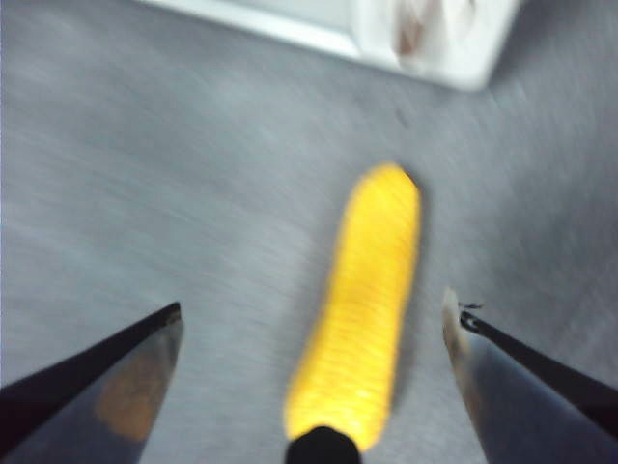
**Give me the depth of the surface at [542, 366]. I need it in millimetres. Leave out the unit.**
93

**What is the depth value of the corn at [362, 299], in millimetres? Leave out the unit.**
205

**Estimate the distance from the camera to the surface at [353, 113]. I need it in millimetres. Leave out the unit.**
246

**What's the distance from my viewpoint to the surface at [311, 301], in millimetres? Leave out the unit.**
223

**Determine whether the surface at [561, 326] is positioned farther from the camera than the surface at [188, 90]. Write 1 for yes and 0 for no.**
0

**i need the depth for the surface at [144, 281]
I need it in millimetres. Leave out the unit.**
234

**What is the depth value of the surface at [313, 47], in millimetres? Leave out the unit.**
259

